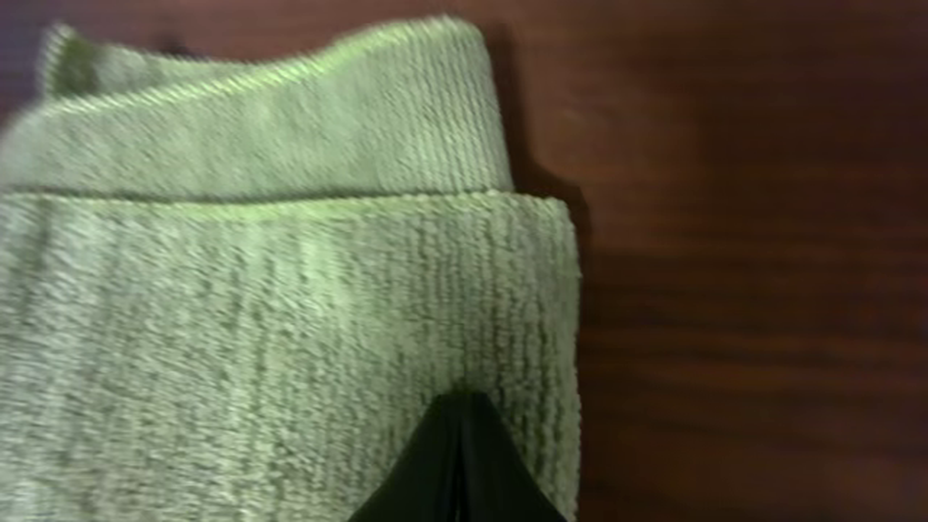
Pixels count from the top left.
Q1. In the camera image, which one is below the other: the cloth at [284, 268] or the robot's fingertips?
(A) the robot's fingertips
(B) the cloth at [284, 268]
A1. A

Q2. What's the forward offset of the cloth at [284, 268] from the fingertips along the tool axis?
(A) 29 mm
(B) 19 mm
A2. A

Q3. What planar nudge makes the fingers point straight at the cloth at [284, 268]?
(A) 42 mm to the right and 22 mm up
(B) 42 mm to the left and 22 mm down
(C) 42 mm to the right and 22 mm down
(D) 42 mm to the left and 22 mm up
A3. D

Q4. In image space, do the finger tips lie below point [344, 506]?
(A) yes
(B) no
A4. B

